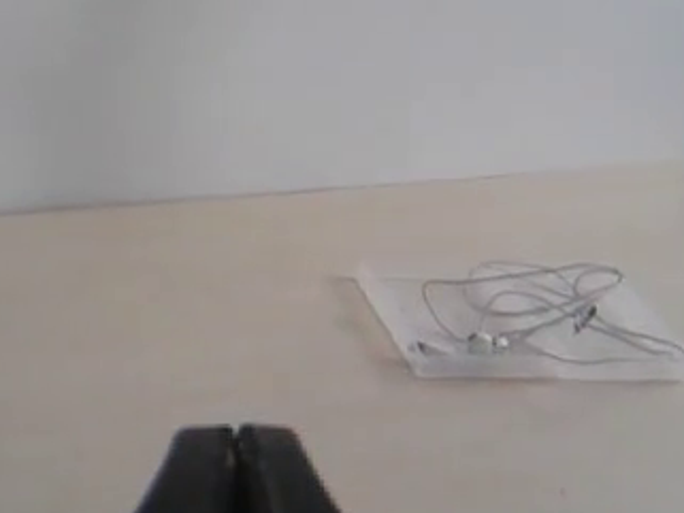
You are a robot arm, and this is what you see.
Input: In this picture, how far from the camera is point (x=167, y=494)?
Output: Its depth is about 9.7 centimeters.
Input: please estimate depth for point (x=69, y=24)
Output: That's 61.7 centimeters.
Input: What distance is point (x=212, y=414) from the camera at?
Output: The depth is 54.2 centimeters.
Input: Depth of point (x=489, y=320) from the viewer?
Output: That's 70.0 centimeters.
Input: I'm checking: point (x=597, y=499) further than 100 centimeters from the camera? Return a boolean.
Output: false
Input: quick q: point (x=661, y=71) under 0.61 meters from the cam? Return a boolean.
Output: false
